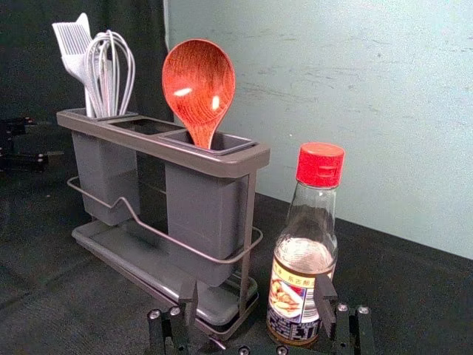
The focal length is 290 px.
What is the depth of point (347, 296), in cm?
31.1
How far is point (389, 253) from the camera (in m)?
0.38
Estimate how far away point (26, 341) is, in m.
0.24
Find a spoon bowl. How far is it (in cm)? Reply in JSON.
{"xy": [197, 69], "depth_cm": 24.3}
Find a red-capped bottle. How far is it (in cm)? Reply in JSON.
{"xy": [306, 249], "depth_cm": 20.6}
